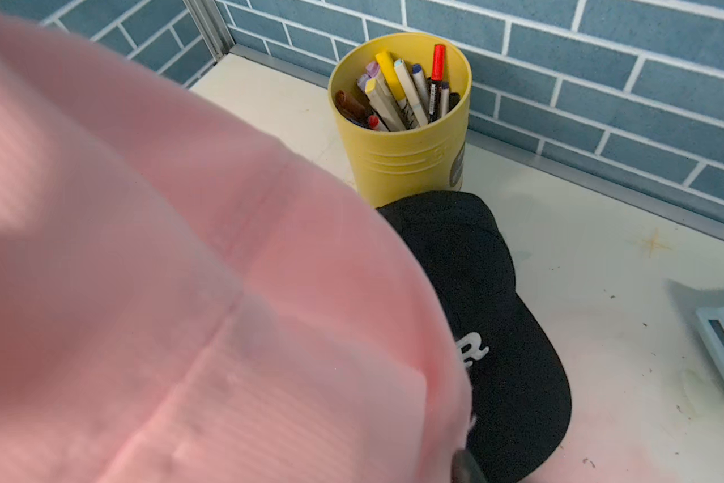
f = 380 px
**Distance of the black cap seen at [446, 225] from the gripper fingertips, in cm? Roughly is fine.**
23

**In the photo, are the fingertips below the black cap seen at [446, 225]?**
yes

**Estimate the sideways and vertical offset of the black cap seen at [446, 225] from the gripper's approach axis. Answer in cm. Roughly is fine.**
right: 4, down: 4

